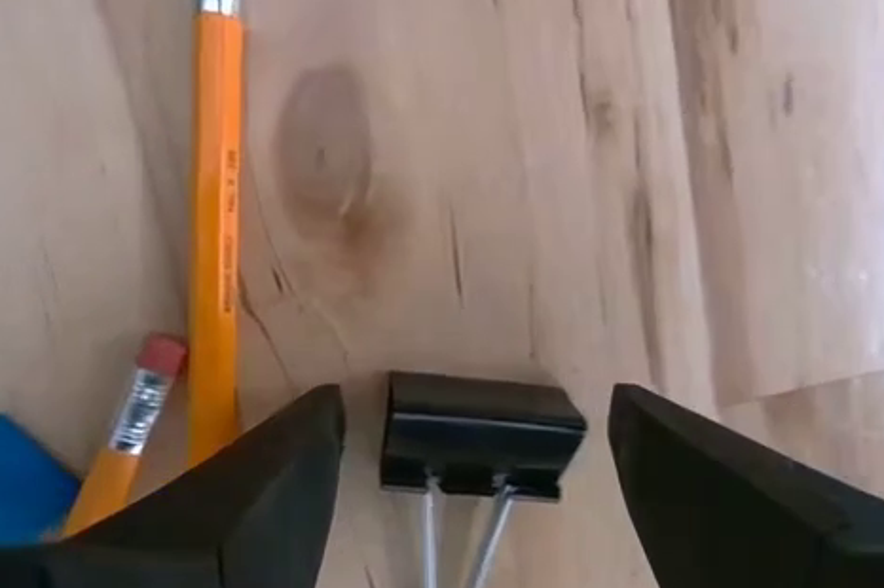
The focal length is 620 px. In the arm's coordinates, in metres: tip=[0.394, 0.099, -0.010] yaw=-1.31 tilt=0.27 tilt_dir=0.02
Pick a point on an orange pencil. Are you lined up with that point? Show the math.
Orange pencil: at (219, 27)
Spot straight below the gripper: (486, 405)
Error right in the image ≈ -0.045 m
Error up in the image ≈ 0.062 m
Image right, in the arm's axes = (cos(yaw), sin(yaw)) = (cos(-1.31), sin(-1.31)) = (0.258, -0.966)
Image up, in the arm's axes = (-sin(yaw), cos(yaw)) = (0.966, 0.258)
Move = error right × image right + error up × image up = -0.045 × (0.258, -0.966) + 0.062 × (0.966, 0.258) = (0.048, 0.059) m
Target = tip + move = (0.394, 0.099) + (0.048, 0.059) = (0.442, 0.158) m
Length of the move = √(0.048² + 0.059²) = 0.076 m
Lined up (within 0.02 m)? 0.076 ≥ 0.02, so no
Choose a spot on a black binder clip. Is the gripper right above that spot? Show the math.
Black binder clip: at (484, 435)
Spot straight below the gripper: (486, 405)
Error right in the image ≈ -0.002 m
Error up in the image ≈ -0.003 m
Image right, in the arm's axes = (cos(yaw), sin(yaw)) = (cos(-1.31), sin(-1.31)) = (0.258, -0.966)
Image up, in the arm's axes = (-sin(yaw), cos(yaw)) = (0.966, 0.258)
Move = error right × image right + error up × image up = -0.002 × (0.258, -0.966) + (-0.003) × (0.966, 0.258) = (-0.003, 0.001) m
Target = tip + move = (0.394, 0.099) + (-0.003, 0.001) = (0.391, 0.100) m
Length of the move = √((-0.003)² + 0.001²) = 0.003 m
Lined up (within 0.02 m)? 0.003 < 0.02, so yes
